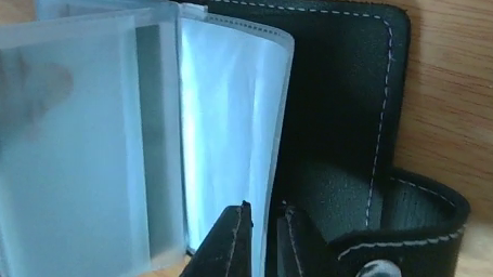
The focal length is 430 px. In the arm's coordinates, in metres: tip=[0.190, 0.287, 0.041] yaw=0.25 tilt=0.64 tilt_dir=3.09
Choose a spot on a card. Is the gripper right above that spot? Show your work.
Card: at (69, 156)
Spot straight below the gripper: (323, 178)
Offset right in the image ≈ -0.057 m
Offset up in the image ≈ 0.005 m
Image right, in the arm's axes = (cos(yaw), sin(yaw)) = (cos(0.25), sin(0.25)) = (0.969, 0.247)
Image up, in the arm's axes = (-sin(yaw), cos(yaw)) = (-0.247, 0.969)
Move = offset right × image right + offset up × image up = -0.057 × (0.969, 0.247) + 0.005 × (-0.247, 0.969) = (-0.056, -0.009) m
Goal = tip + move = (0.190, 0.287) + (-0.056, -0.009) = (0.134, 0.278) m
Length of the move = √((-0.056)² + (-0.009)²) = 0.057 m
Lined up (within 0.02 m)? 0.057 ≥ 0.02, so no
